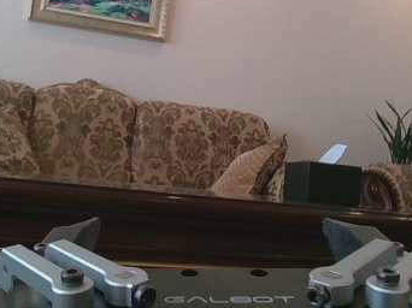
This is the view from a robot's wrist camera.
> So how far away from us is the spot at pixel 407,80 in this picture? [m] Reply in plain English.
I'd say 3.38 m.
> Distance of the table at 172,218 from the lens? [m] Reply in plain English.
The camera is 0.69 m from the table at 172,218.
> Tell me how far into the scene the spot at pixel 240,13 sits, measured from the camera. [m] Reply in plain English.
3.05 m.
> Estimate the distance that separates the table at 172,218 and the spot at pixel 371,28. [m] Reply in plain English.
Around 3.06 m, point to point.
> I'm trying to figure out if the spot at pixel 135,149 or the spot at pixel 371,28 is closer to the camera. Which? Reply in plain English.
It's the spot at pixel 135,149.
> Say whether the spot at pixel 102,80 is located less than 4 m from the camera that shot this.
Yes
